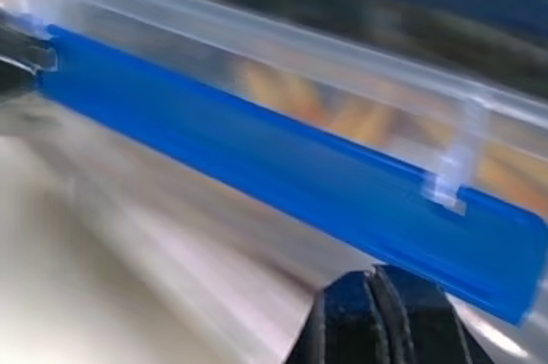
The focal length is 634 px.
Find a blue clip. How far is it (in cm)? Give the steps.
Position in the image: (295, 175)
Edges: (272, 206), (307, 126)
Span in pixels = sqrt((307 - 272)^2 + (206 - 126)^2) = 87 px
Physical span: about 1.7 cm
Depth = focal length * physical span / span in pixels = 634 * 1.7 / 87 = 12.4 cm
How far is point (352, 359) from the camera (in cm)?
6.8
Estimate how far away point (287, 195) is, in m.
0.121
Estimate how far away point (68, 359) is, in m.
0.202
